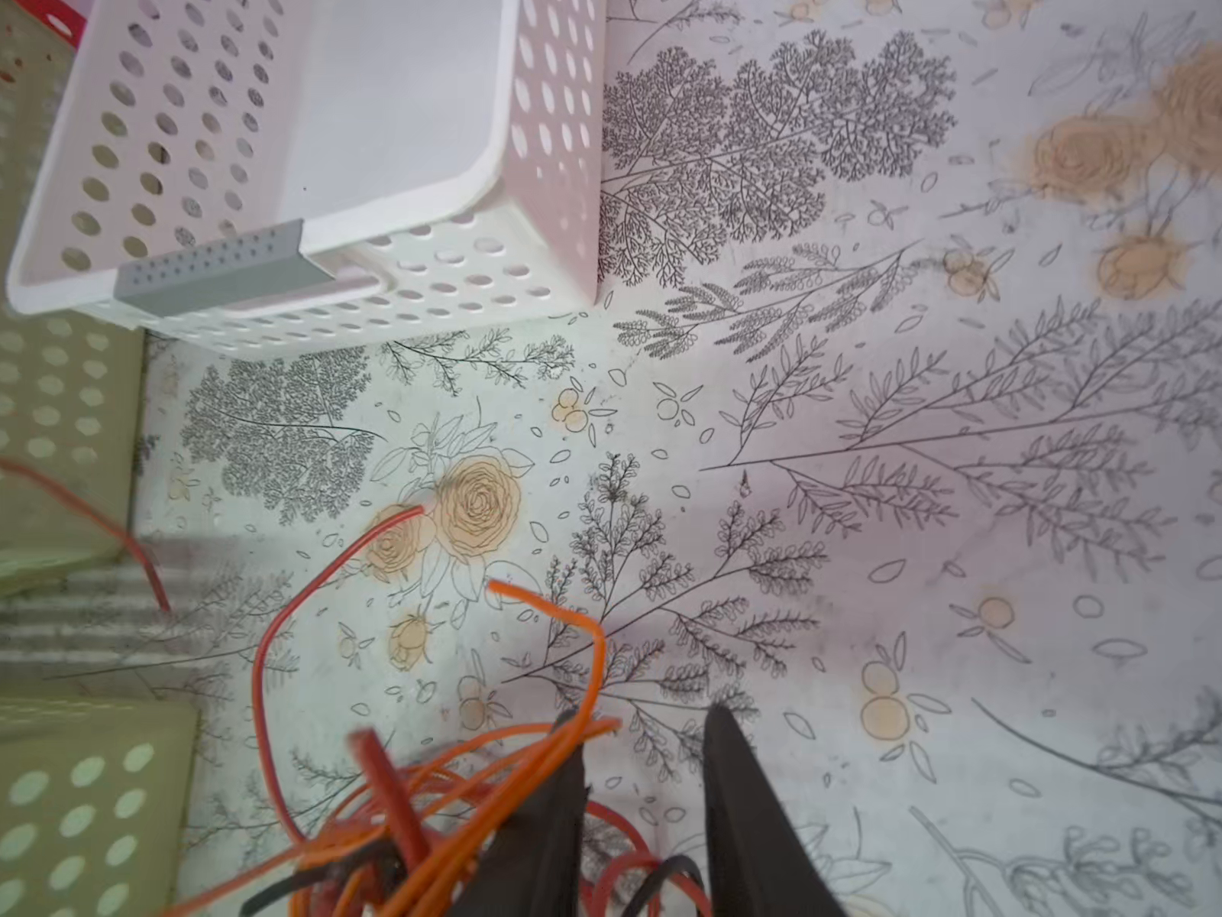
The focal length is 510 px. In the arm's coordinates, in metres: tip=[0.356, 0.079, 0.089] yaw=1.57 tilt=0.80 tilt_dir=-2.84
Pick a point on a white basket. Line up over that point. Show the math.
White basket: pixel (396, 122)
Where the gripper would land: (709, 683)
Offset right in the picture ≈ -0.149 m
Offset up in the picture ≈ 0.249 m
Picture right, in the arm's axes = (cos(yaw), sin(yaw)) = (cos(1.57), sin(1.57)) = (0.001, 1.000)
Picture up, in the arm's axes = (-sin(yaw), cos(yaw)) = (-1.000, 0.001)
Move = offset right × picture right + offset up × picture up = -0.149 × (0.001, 1.000) + 0.249 × (-1.000, 0.001) = (-0.249, -0.149) m
New position = tip + move = (0.356, 0.079) + (-0.249, -0.149) = (0.107, -0.070) m
Distance to move = √((-0.249)² + (-0.149)²) = 0.290 m
Lined up before the move (within 0.02 m)? 0.290 ≥ 0.02, so no
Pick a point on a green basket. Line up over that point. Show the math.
Green basket: pixel (54, 781)
Where the gripper would land: (709, 683)
Offset right in the picture ≈ -0.219 m
Offset up in the picture ≈ -0.029 m
Picture right, in the arm's axes = (cos(yaw), sin(yaw)) = (cos(1.57), sin(1.57)) = (0.001, 1.000)
Picture up, in the arm's axes = (-sin(yaw), cos(yaw)) = (-1.000, 0.001)
Move = offset right × picture right + offset up × picture up = -0.219 × (0.001, 1.000) + (-0.029) × (-1.000, 0.001) = (0.029, -0.219) m
New position = tip + move = (0.356, 0.079) + (0.029, -0.219) = (0.385, -0.140) m
Distance to move = √(0.029² + (-0.219)²) = 0.221 m
Lined up before the move (within 0.02 m)? 0.221 ≥ 0.02, so no
